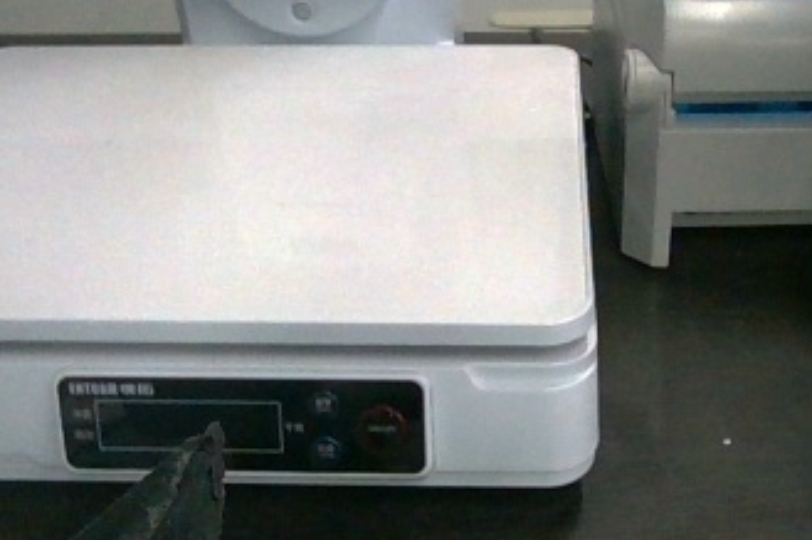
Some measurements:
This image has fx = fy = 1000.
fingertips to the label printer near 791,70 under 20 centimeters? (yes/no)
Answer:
no
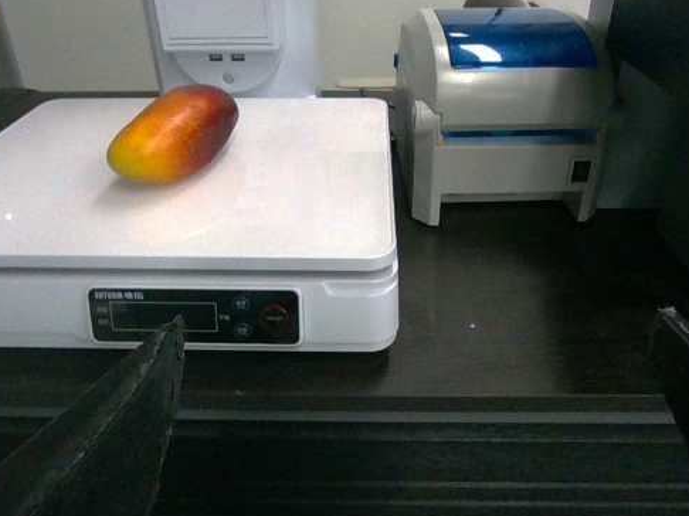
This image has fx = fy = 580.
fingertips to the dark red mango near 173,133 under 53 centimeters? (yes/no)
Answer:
yes
